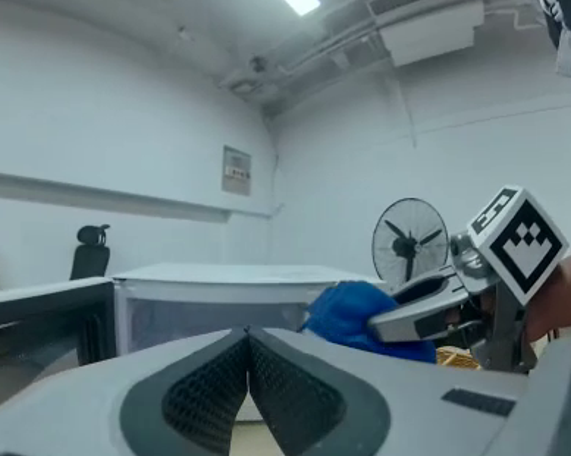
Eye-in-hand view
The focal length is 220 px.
Prompt: distance camera point (379, 137)
Response: 2.30 meters.

Prompt: Is point (235, 213) out past 1 meter from the camera? Write 1 for yes and 0 for no.
Response: 1

Prompt: Does point (59, 101) or point (377, 170) sit farther from the camera?
Response: Point (377, 170).

